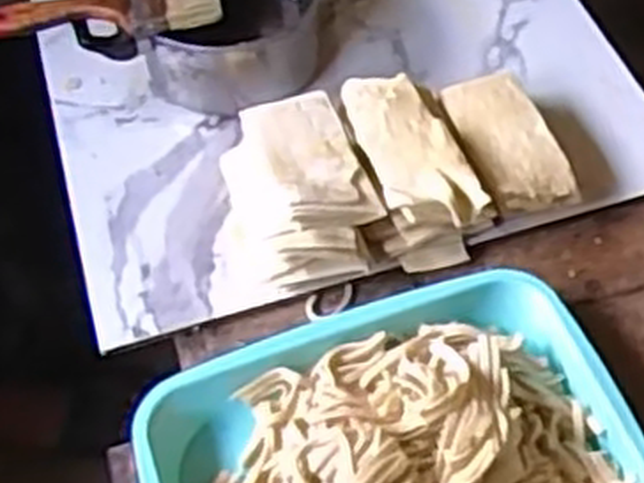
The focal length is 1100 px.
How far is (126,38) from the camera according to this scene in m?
0.887

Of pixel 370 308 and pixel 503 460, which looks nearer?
pixel 503 460

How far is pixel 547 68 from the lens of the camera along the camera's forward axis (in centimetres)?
97.4

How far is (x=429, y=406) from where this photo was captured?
709mm

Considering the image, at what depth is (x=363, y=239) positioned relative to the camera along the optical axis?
2.722 feet

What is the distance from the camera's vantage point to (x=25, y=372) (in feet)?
5.527

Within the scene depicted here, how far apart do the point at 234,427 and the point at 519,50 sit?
0.442 m

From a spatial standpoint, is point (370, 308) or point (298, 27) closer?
point (370, 308)

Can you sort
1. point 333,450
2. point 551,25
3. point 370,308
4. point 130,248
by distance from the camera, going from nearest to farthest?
point 333,450 < point 370,308 < point 130,248 < point 551,25

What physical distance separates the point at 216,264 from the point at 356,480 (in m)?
0.247

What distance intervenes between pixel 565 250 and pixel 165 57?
0.359 metres

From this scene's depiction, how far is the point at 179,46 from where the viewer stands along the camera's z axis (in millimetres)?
884

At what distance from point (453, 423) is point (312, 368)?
11.9 centimetres

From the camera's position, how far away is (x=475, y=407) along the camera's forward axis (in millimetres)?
702

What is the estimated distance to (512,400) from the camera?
726 millimetres

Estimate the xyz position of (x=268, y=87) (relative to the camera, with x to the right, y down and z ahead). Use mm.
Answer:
(-47, -134, 958)

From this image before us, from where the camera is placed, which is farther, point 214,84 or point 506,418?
point 214,84

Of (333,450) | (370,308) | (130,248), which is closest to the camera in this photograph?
(333,450)

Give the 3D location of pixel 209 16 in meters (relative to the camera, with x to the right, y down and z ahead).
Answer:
(-0.090, -0.180, 0.882)

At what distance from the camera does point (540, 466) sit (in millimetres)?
712

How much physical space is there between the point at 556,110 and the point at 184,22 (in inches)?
12.58

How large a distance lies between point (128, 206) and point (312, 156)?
164 millimetres

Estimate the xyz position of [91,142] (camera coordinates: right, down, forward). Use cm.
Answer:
(-19.5, -8.4, 93.9)
